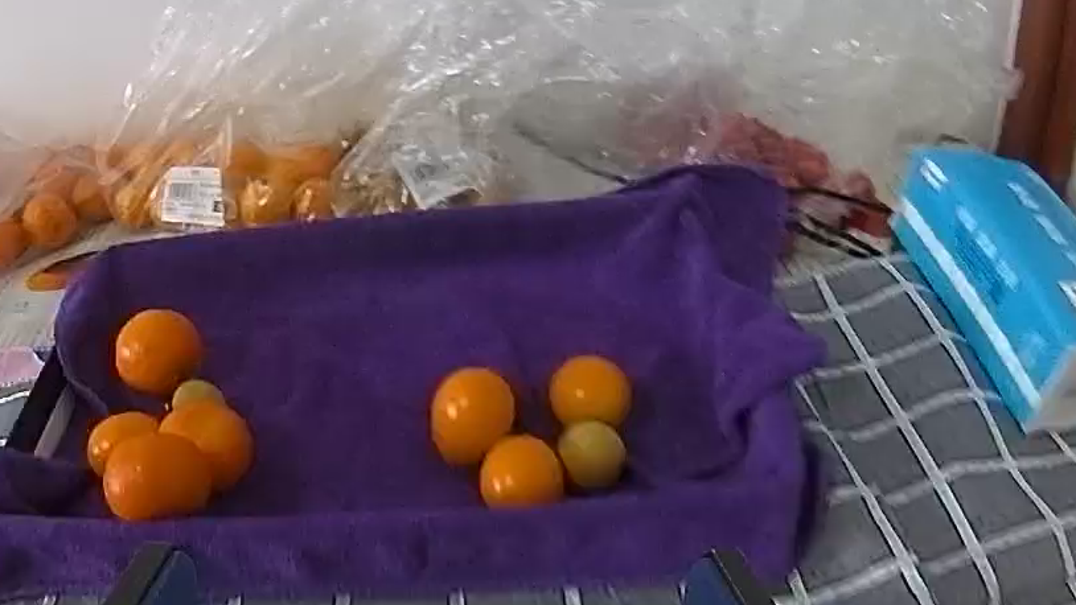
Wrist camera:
1. Does nudging the big orange fruit at (x=473, y=403) on its right side, as the camera sees it, move it closer or farther, relative to the blue tissue pack?
farther
2. To get the big orange fruit at (x=473, y=403) sliding away from the blue tissue pack, which side of it do I hit, right or left, camera view?
right
3. To fill a windowsill from end to end, which would you need a smaller number of, the blue tissue pack or the purple towel at (x=333, y=332)?
the purple towel
4. Held at the same distance in front of a wrist camera, which would block less of the view, the blue tissue pack or the purple towel at (x=333, y=332)?
the blue tissue pack
